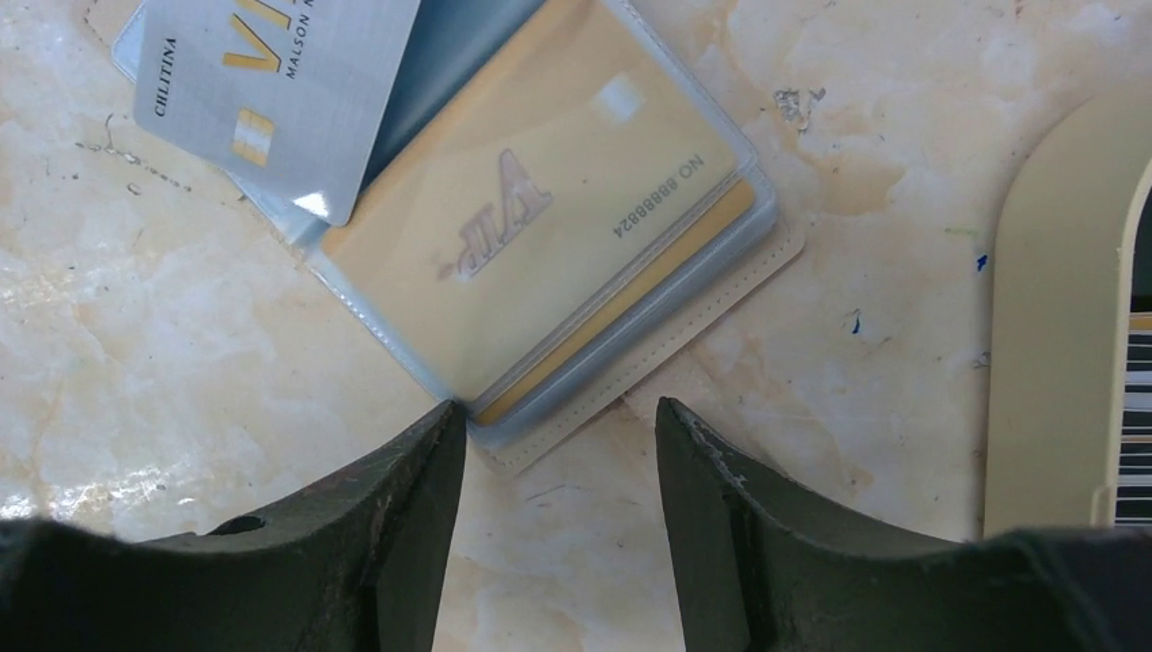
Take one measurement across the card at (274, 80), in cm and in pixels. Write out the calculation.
True span ≈ 5.5 cm
Opposite edges: (143, 38), (383, 115)
Span in the image = sqrt((383 - 143)^2 + (115 - 38)^2) = 252 px
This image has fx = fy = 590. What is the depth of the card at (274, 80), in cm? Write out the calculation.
Depth = focal length * true span / span in the image = 590 * 5.5 / 252 = 12.9 cm
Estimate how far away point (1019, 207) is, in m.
0.137
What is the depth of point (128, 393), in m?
0.167
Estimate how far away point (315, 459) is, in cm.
16.7
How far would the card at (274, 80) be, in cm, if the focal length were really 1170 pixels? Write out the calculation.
Depth = focal length * true span / span in the image = 1170 * 5.5 / 252 = 25.5 cm
